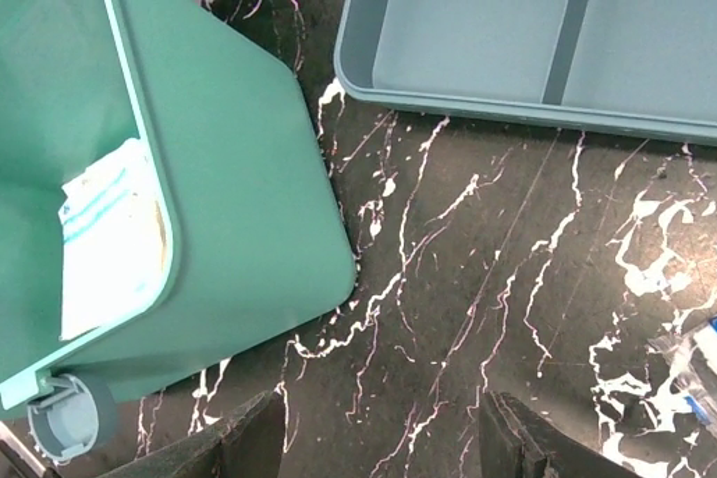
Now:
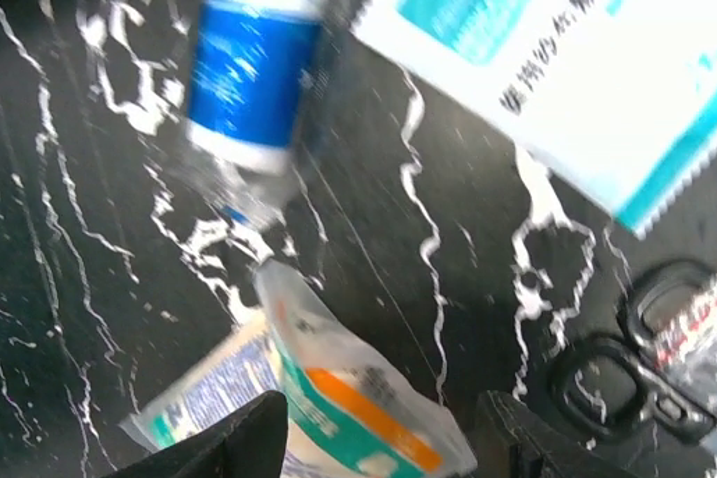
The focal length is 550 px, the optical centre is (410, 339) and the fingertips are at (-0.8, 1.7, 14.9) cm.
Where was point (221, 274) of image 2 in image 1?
[616, 417]
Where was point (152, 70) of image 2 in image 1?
[672, 258]
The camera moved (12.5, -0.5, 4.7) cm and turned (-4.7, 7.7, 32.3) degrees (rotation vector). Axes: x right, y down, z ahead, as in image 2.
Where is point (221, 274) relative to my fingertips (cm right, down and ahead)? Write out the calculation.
Match in image 1: (616, 417)
Lens distortion: small
With the camera's turn undone = (616, 417) rotated by (4.7, -7.7, -32.3) degrees = (536, 274)
Parallax in x = 536 - 221 = 315 px
Pixels from centre = 536 - 410 = 126 px
Depth = (focal length × move right - pixels from centre × move ahead) / parallax = (550 × 12.5 - 126 × 4.7) / 315 = (6875 - 592.2) / 315 = 6282.8 / 315 = 19.9 cm
Right of the camera = (x - centre x) × depth / focal length = (221 - 410) × 19.9 / 550 = -6.8 cm
Down from the camera = (y - centre y) × depth / focal length = (274 - 339) × 19.9 / 550 = -2.4 cm
From the fingertips = (right, down, depth) - fingertips = (-6.8, -2.4, 19.9) - (-0.8, 1.7, 14.9) = (-6.0, -4.1, 5.0) cm
If I closed now, would that point be between the fingertips? no
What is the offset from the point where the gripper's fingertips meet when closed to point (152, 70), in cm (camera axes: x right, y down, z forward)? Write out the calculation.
Match in image 1: (672, 258)
Lens distortion: small
With the camera's turn undone = (672, 258) rotated by (4.7, -7.7, -32.3) degrees = (503, 112)
Parallax in x = 503 - 152 = 351 px
Pixels from centre = 503 - 410 = 93 px
Depth = (focal length × move right - pixels from centre × move ahead) / parallax = (550 × 12.5 - 93 × 4.7) / 351 = (6875 - 437.1) / 351 = 6437.9 / 351 = 18.3 cm
Right of the camera ≈ -8.7 cm
Down from the camera ≈ -9.1 cm
From the fingertips = (right, down, depth) - fingertips = (-8.7, -9.1, 18.3) - (-0.8, 1.7, 14.9) = (-7.9, -10.8, 3.4) cm
If I closed now, would that point be between the fingertips? no
